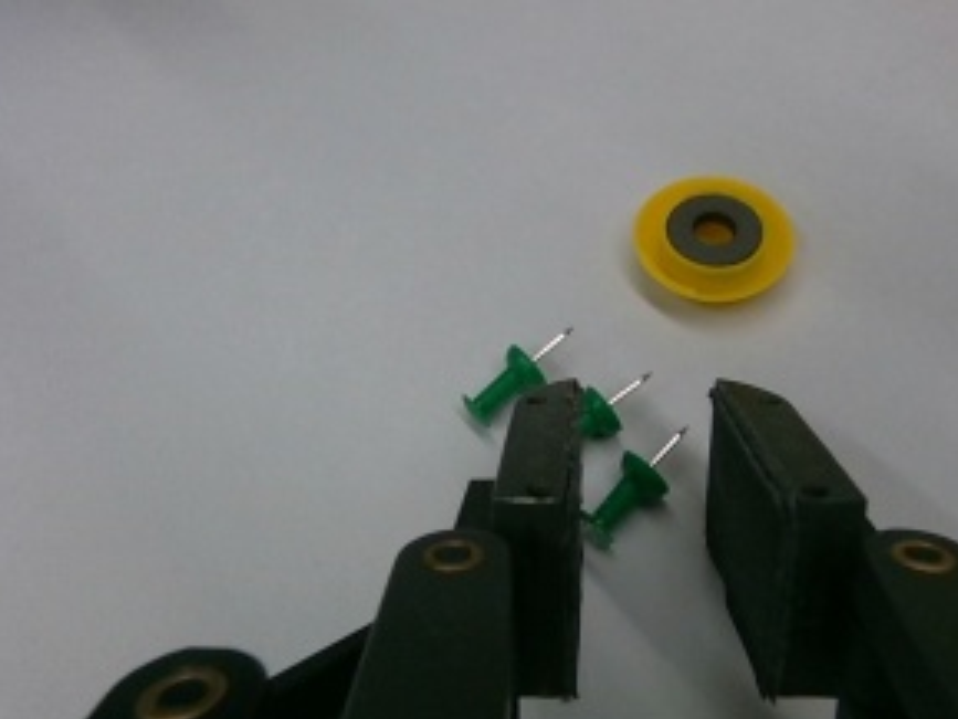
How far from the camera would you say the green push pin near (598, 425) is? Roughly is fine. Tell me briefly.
Depth: 12 cm.

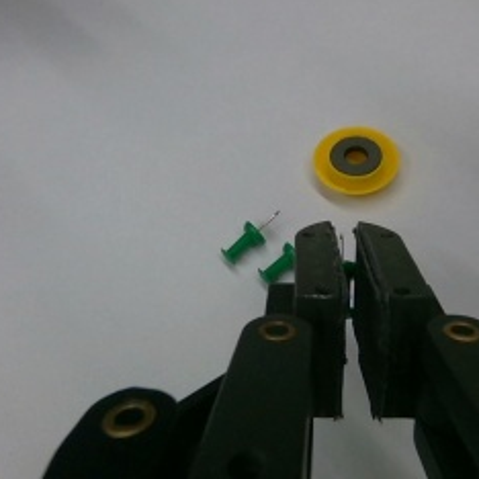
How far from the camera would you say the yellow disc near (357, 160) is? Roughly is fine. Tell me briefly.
Depth: 15 cm.

